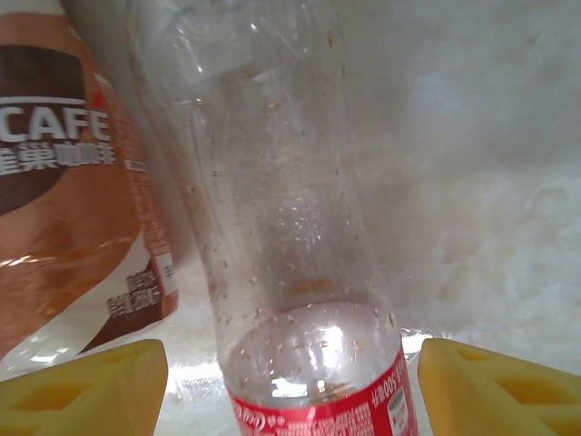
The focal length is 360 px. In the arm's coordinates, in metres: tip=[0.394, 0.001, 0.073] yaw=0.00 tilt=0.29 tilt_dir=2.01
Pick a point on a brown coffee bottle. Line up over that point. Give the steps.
Brown coffee bottle: at (64, 227)
Where the gripper would land: (309, 278)
Offset right in the picture ≈ -0.065 m
Offset up in the picture ≈ 0.032 m
Picture right, in the arm's axes = (cos(yaw), sin(yaw)) = (cos(0.00), sin(0.00)) = (1.000, 0.000)
Picture up, in the arm's axes = (-sin(yaw), cos(yaw)) = (0.000, 1.000)
Move = offset right × picture right + offset up × picture up = -0.065 × (1.000, 0.000) + 0.032 × (0.000, 1.000) = (-0.065, 0.032) m
Target = tip + move = (0.394, 0.001) + (-0.065, 0.032) = (0.329, 0.033) m
Length of the move = √((-0.065)² + 0.032²) = 0.072 m
Already lined up (within 0.02 m)? 0.072 ≥ 0.02, so no
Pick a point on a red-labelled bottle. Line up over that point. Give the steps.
Red-labelled bottle: at (300, 254)
Where the gripper would land: (309, 278)
Offset right in the picture ≈ -0.004 m
Offset up in the picture ≈ 0.010 m
Picture right, in the arm's axes = (cos(yaw), sin(yaw)) = (cos(0.00), sin(0.00)) = (1.000, 0.000)
Picture up, in the arm's axes = (-sin(yaw), cos(yaw)) = (0.000, 1.000)
Move = offset right × picture right + offset up × picture up = -0.004 × (1.000, 0.000) + 0.010 × (0.000, 1.000) = (-0.004, 0.010) m
Target = tip + move = (0.394, 0.001) + (-0.004, 0.010) = (0.390, 0.011) m
Length of the move = √((-0.004)² + 0.010²) = 0.011 m
Already lined up (within 0.02 m)? 0.011 < 0.02, so yes
